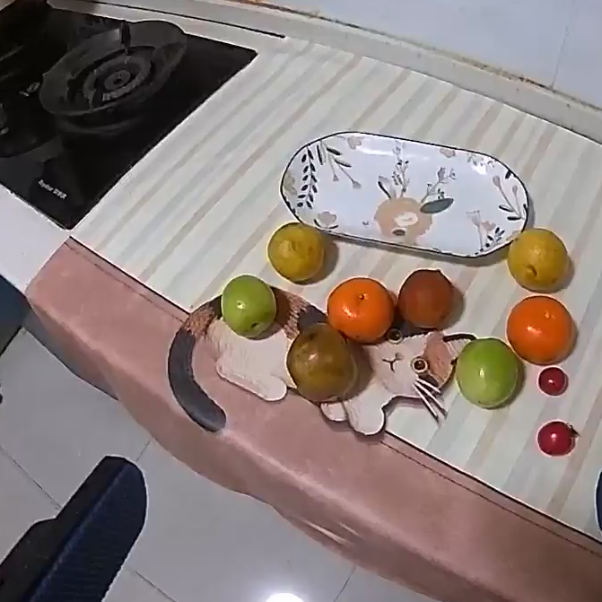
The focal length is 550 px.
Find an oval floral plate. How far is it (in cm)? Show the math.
Location: (382, 189)
Opposite edges: (283, 172), (528, 215)
Size in the image = √((528 − 283)² + (215 − 172)²) = 249 px
Real size ≈ 28.5 cm
Depth = focal length × real size / size in the image = 550 × 28.5 / 249 = 63.0 cm
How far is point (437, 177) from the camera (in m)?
0.638
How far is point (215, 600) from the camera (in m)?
1.082
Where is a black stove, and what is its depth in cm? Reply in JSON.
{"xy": [63, 109], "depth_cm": 70.1}
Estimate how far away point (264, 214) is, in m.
0.629
